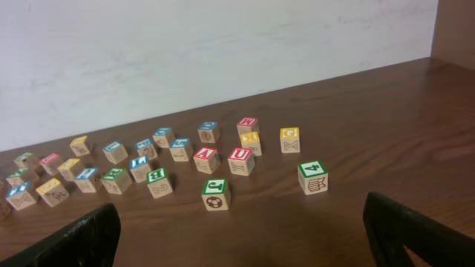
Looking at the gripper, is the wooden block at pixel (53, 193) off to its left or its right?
Left
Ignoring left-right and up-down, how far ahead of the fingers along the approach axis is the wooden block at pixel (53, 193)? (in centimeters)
Roughly 23.9 cm
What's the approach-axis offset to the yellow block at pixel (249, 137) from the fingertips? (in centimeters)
Roughly 29.1 cm
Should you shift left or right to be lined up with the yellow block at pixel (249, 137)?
Right
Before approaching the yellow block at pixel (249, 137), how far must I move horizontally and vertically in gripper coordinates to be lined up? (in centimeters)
Right by 2.2 cm and down by 10.4 cm
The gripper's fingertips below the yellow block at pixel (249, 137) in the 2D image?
Yes
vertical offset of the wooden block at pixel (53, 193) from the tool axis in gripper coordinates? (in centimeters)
Down by 18.1 cm
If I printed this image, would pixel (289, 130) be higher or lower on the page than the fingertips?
Higher
